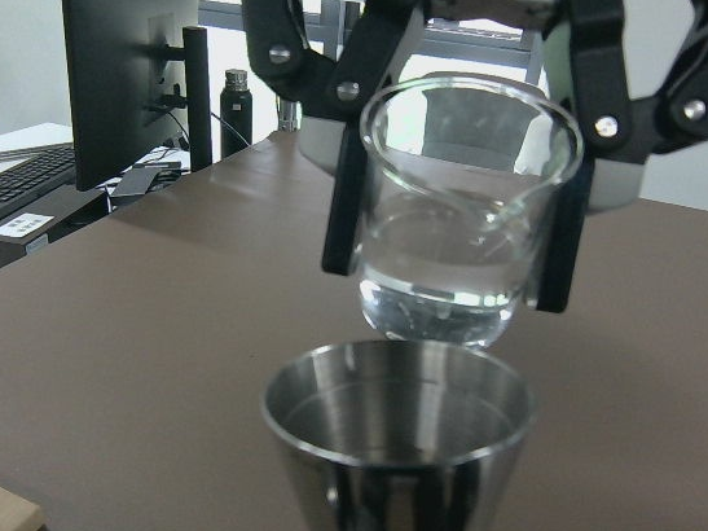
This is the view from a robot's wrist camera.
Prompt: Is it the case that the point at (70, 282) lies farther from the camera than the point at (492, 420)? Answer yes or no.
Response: Yes

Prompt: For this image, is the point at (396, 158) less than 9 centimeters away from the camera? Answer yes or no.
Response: No

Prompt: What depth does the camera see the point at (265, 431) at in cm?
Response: Around 51.2 centimeters

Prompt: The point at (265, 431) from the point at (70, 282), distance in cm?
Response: Around 33.7 centimeters

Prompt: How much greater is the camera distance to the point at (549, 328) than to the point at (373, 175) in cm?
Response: Around 55.6 centimeters

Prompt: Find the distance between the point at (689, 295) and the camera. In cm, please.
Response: Around 81.0 centimeters

